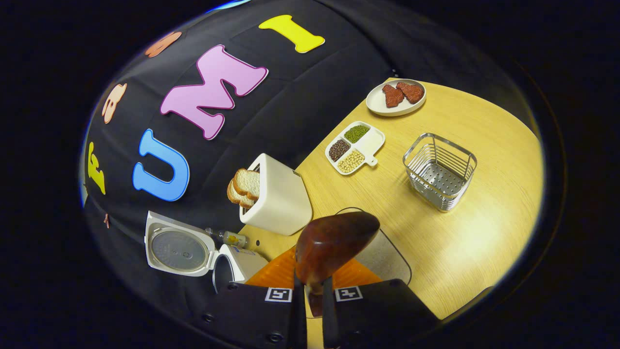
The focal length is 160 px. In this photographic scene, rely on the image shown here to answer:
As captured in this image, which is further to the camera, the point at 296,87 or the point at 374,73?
the point at 374,73

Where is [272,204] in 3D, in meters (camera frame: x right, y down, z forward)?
(-0.080, 0.072, 0.319)

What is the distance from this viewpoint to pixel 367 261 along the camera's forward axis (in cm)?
22.7

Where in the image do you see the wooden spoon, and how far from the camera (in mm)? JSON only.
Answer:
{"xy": [332, 245], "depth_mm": 61}

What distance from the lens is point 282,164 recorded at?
1.591 feet

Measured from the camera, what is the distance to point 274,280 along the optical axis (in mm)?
75

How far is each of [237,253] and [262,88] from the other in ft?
1.974

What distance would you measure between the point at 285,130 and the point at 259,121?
4.27 inches

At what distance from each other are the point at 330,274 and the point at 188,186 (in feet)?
2.228

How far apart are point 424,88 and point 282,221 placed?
54.7 cm

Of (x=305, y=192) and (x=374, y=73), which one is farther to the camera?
(x=374, y=73)

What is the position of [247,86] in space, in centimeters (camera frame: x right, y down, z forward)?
(-22.4, -36.0, 44.6)

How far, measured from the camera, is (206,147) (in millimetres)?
496

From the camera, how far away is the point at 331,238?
62mm

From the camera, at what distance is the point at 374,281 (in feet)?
0.231

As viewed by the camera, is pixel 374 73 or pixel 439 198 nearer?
pixel 439 198

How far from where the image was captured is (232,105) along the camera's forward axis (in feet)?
1.516

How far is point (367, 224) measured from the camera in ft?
0.218
